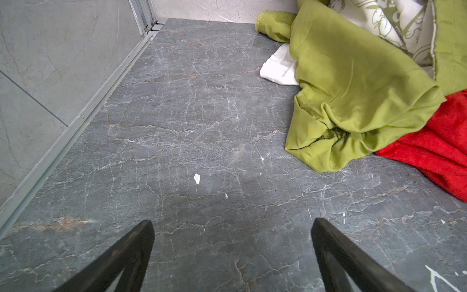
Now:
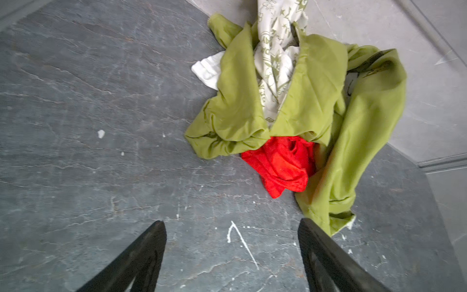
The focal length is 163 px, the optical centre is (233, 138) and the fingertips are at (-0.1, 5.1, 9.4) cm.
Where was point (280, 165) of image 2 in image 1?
out of view
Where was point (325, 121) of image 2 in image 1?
out of view
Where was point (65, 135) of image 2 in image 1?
[164, 192]
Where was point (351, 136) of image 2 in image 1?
out of view
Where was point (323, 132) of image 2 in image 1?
out of view
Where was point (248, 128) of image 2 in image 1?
[401, 96]
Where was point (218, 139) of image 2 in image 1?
[342, 137]
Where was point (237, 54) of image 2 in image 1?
[313, 25]
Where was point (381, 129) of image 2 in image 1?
out of view
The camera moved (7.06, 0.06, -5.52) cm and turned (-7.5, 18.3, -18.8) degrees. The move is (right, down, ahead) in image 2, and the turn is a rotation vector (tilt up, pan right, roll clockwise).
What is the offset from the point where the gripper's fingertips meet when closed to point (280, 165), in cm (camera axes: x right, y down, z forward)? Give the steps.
Same point in image 1: out of view, so can't triangulate
Estimated depth ≈ 24.4 cm
Right of the camera ≈ 7.1 cm
Down from the camera ≈ 3.7 cm
Offset = (right, down, depth) - fingertips = (7.1, 3.7, 24.4) - (-0.1, 5.1, 9.4) = (7.2, -1.4, 15.0) cm
Between the fingers? no
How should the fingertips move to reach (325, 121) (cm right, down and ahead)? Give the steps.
Same point in image 1: out of view, so can't triangulate
Estimated depth ≈ 22.3 cm
Right of the camera = (x - centre x) · depth / focal length = (325 - 233) · 22.3 / 163 = 12.6 cm
Down from the camera = (y - centre y) · depth / focal length = (121 - 138) · 22.3 / 163 = -2.3 cm
Offset = (right, down, depth) - fingertips = (12.6, -2.3, 22.3) - (-0.1, 5.1, 9.4) = (12.7, -7.4, 12.9) cm
Between the fingers? no
